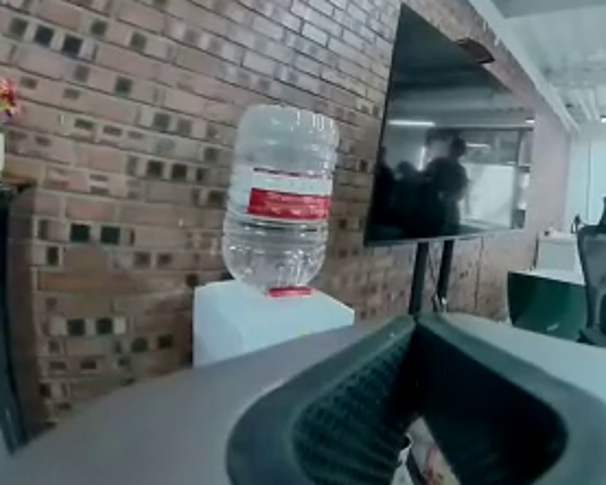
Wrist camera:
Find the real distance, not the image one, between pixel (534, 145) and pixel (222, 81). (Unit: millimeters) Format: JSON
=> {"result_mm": 3424}
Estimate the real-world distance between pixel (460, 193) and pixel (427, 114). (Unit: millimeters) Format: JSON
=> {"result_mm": 376}
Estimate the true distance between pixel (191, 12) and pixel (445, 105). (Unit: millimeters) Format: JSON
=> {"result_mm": 866}
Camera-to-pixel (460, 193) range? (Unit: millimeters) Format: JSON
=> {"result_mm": 1152}
